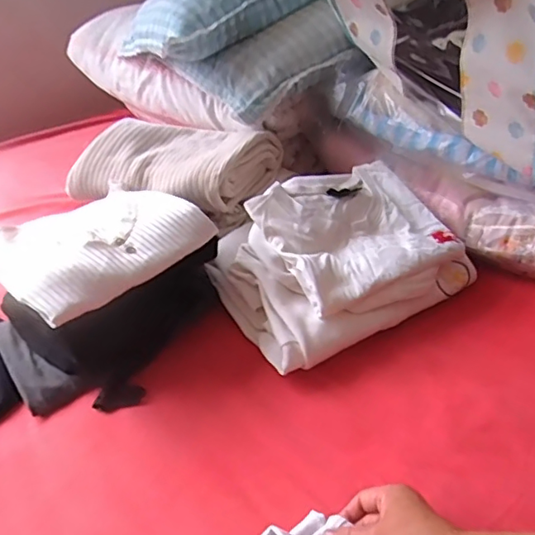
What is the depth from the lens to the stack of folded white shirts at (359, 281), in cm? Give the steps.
Edge pixels: (227, 310), (427, 208)
Physical span across the line of sight ≈ 31.2 cm
Span in pixels = √((427 - 227)² + (310 - 208)²) = 225 px
Focal length ≈ 530 px
Depth = focal length × physical span / span in pixels = 530 × 31.2 / 225 = 73.5 cm
